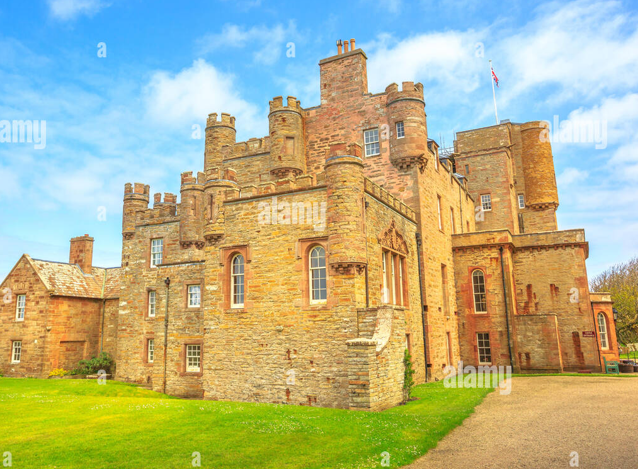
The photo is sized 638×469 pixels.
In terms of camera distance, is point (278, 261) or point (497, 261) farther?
point (497, 261)

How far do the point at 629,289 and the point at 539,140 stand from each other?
83.6 feet

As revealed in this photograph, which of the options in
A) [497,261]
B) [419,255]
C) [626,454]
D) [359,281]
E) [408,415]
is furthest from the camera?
[497,261]

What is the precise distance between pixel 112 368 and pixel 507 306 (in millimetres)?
27766

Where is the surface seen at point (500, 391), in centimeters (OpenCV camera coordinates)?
(806, 700, 2069)

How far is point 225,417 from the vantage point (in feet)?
44.6

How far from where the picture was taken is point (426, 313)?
83.0 feet

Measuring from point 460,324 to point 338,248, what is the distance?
53.6ft

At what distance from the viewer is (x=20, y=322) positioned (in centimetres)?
3201

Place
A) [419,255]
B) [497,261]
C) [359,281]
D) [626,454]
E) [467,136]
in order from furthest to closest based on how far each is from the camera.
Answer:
1. [467,136]
2. [497,261]
3. [419,255]
4. [359,281]
5. [626,454]

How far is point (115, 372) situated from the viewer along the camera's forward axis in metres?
31.1

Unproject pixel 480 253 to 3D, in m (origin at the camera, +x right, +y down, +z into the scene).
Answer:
(10.68, 1.26, 30.83)

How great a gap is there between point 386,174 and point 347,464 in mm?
19721

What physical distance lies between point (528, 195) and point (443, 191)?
52.5 feet

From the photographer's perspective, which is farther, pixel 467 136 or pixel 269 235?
pixel 467 136

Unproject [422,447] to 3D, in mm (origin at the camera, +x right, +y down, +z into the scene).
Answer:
(2444, 5046, 10821)

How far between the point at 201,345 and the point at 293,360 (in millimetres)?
8095

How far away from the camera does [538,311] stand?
1211 inches

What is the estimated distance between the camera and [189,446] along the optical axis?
10012 mm

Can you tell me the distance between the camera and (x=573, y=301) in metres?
30.0

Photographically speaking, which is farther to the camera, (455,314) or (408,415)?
(455,314)

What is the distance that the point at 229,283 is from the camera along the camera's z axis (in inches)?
781

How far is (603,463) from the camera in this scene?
374 inches
